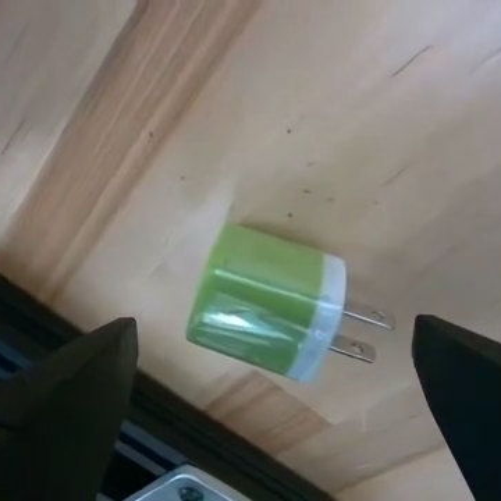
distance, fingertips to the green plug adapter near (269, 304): 9 millimeters
